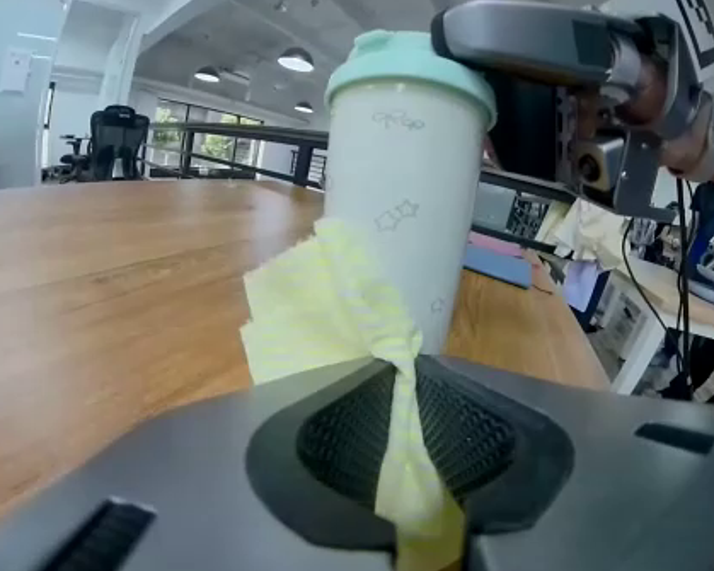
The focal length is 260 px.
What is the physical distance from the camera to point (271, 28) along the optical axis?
10.907 feet

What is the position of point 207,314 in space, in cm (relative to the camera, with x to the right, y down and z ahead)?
(-12.7, 2.8, 21.4)

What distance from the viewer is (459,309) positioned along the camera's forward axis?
284mm

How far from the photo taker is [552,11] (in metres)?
0.04

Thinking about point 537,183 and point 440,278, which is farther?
point 537,183

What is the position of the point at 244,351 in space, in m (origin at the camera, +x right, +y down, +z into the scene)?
(-0.081, 0.049, 0.187)

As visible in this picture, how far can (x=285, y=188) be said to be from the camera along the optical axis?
33.79 inches

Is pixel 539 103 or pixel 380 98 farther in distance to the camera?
pixel 539 103

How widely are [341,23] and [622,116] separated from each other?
17.388 feet

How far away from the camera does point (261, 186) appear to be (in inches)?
32.28

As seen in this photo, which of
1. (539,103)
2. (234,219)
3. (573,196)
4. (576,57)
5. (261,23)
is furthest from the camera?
(261,23)

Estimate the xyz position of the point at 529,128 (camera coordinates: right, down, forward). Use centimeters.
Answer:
(10.6, -9.6, 11.7)

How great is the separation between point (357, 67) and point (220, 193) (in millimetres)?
669

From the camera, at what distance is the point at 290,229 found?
1.503 feet

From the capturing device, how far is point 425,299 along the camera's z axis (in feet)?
0.38

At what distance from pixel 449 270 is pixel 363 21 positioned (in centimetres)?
529.8

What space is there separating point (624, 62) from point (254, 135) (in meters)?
1.52

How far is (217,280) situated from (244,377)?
0.14 meters

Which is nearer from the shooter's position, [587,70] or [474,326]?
[587,70]

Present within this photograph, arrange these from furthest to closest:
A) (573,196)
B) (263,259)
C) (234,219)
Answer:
1. (573,196)
2. (234,219)
3. (263,259)

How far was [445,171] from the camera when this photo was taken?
93 millimetres

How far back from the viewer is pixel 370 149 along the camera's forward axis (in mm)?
94

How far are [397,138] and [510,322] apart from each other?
25.9cm
